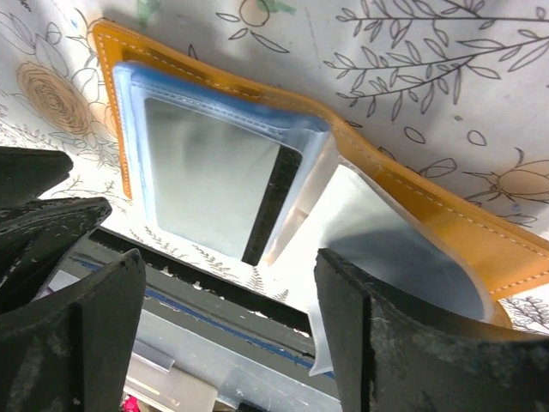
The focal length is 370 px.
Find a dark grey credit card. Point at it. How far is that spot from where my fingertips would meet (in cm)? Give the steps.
Where the fingertips would meet: at (229, 256), depth ≈ 14.9 cm
Dark grey credit card: at (208, 176), depth ≈ 13.8 cm
Ahead = object depth - fingertip depth = 13.8 - 14.9 = -1.1 cm
Right of the fingertips ≈ -0.8 cm
Down from the fingertips ≈ -3.1 cm
Distance = sqrt(ahead^2 + right^2 + down^2) = sqrt((-1.1)^2 + (-0.8)^2 + (-3.1)^2) = 3.4 cm
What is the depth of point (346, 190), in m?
0.114
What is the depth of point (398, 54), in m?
0.092
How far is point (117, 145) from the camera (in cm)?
17.7
